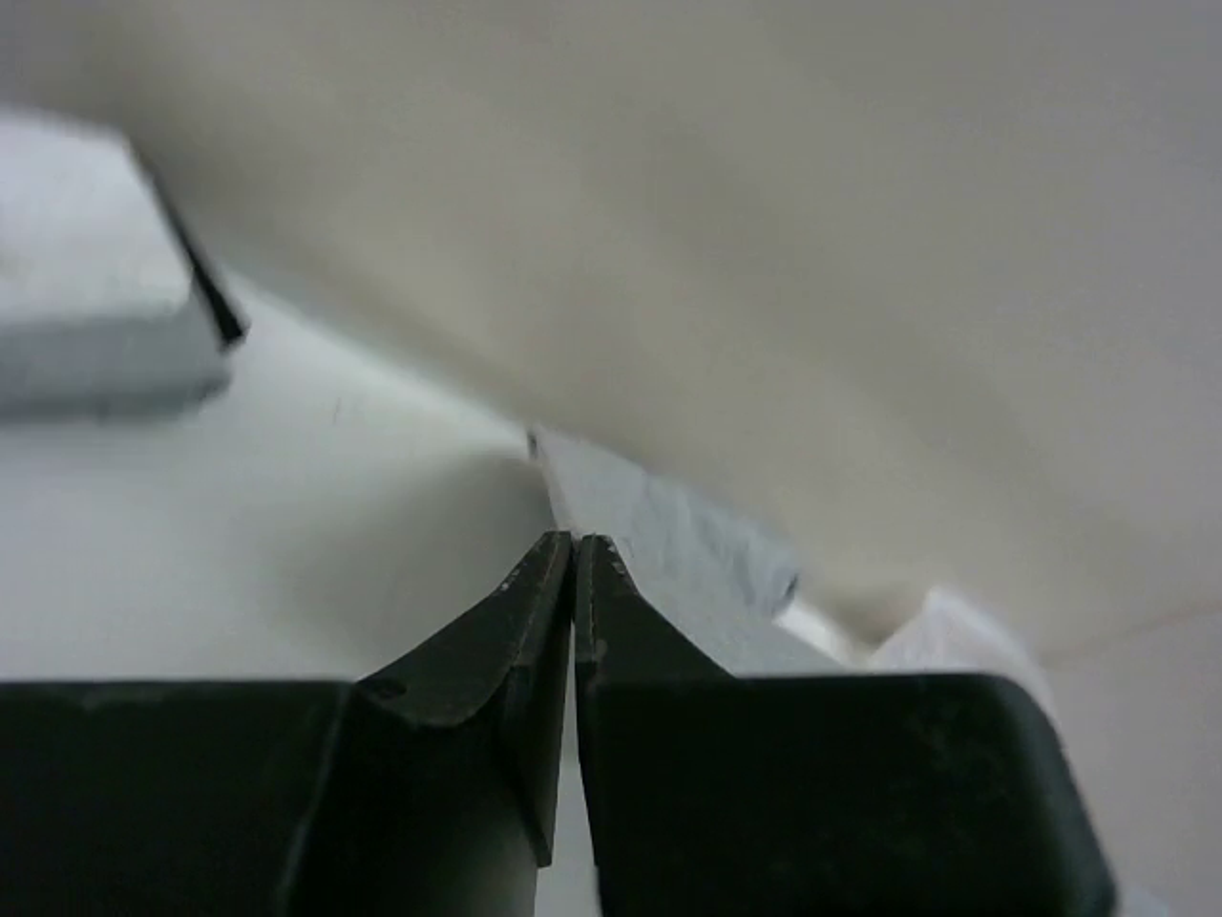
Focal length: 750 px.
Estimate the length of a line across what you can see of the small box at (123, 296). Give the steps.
Actual size: about 16.1 cm
Edge pixels: (123, 140), (123, 415)
Size in the image = 415 - 140 = 275 px
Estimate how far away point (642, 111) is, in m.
0.473
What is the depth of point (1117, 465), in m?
0.664
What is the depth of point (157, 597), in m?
0.398
